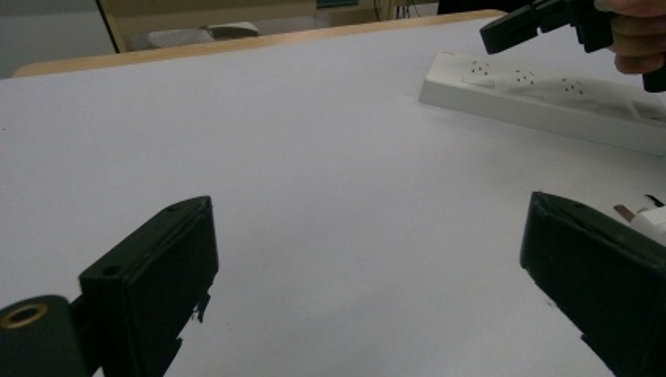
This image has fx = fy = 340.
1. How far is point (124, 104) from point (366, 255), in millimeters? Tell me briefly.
A straight line from point (124, 104) to point (366, 255) would be 266 millimeters long.
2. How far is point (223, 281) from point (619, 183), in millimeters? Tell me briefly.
A straight line from point (223, 281) to point (619, 183) would be 293 millimeters long.
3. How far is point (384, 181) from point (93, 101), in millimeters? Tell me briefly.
A straight line from point (384, 181) to point (93, 101) would be 277 millimeters long.
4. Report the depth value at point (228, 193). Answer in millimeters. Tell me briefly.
Point (228, 193) sits 233 millimeters from the camera.
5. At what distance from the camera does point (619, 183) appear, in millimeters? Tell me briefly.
Seen from the camera, point (619, 183) lies at a depth of 259 millimeters.
